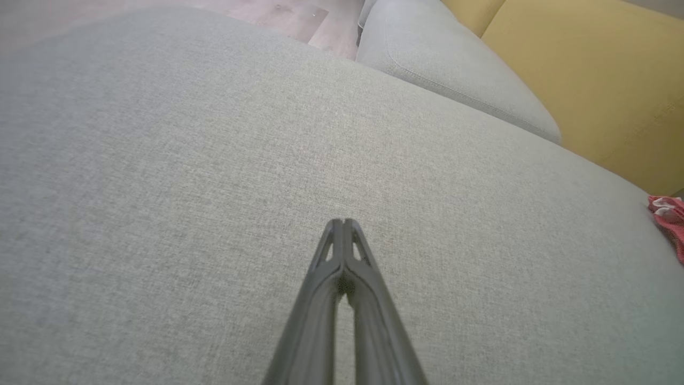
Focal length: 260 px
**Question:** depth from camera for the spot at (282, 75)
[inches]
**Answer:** 11.0 in.

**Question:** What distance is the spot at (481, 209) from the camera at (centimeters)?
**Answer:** 23.3 cm.

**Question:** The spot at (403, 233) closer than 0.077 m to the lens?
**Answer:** No.

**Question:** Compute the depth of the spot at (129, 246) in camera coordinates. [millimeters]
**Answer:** 133 mm.

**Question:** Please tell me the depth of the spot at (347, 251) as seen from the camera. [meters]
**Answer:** 0.085 m.

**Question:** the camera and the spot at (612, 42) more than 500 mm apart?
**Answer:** Yes.

